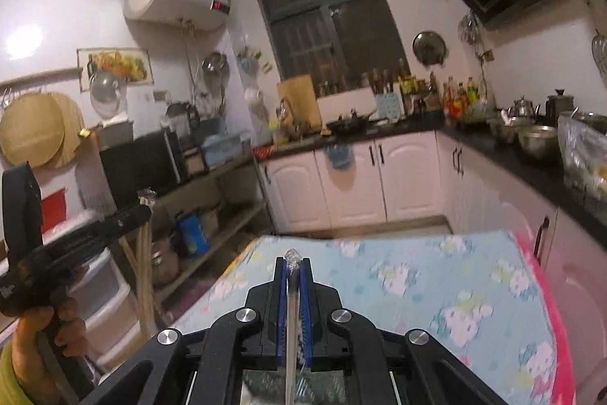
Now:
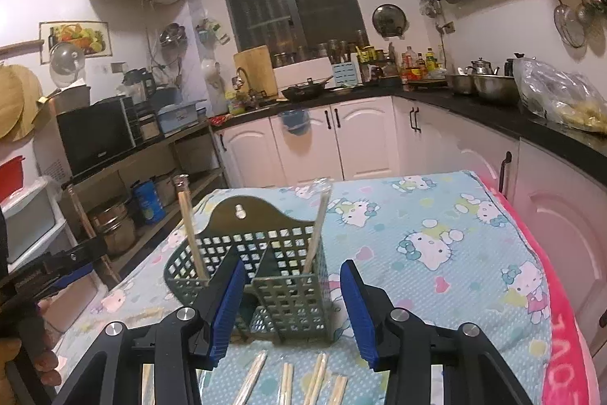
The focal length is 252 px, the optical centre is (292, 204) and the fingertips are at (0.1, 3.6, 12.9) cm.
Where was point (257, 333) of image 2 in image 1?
[298, 398]
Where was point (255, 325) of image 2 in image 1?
[297, 391]
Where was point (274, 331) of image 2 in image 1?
[313, 398]
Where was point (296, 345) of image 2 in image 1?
out of view
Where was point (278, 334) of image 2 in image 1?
[317, 401]
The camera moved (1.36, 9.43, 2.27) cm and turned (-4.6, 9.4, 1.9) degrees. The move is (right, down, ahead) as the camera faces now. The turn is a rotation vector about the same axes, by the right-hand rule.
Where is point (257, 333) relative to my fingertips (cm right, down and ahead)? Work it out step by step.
Match in image 1: (298, 398)
Lens distortion: too large to triangulate
Estimated depth ~ 27.4 cm
Right of the camera ~ -4.2 cm
Down from the camera ~ 15.6 cm
From the fingertips = (right, down, depth) - fingertips = (-4.2, 15.6, 27.4) - (0.1, 3.6, 12.9) = (-4.3, 12.0, 14.5) cm
Between the fingers? no
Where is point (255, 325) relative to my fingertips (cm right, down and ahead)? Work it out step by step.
Match in image 1: (297, 391)
Lens distortion: too large to triangulate
Estimated depth ~ 27.9 cm
Right of the camera ~ -4.5 cm
Down from the camera ~ 14.7 cm
From the fingertips = (right, down, depth) - fingertips = (-4.5, 14.7, 27.9) - (0.1, 3.6, 12.9) = (-4.6, 11.1, 15.0) cm
Between the fingers? no
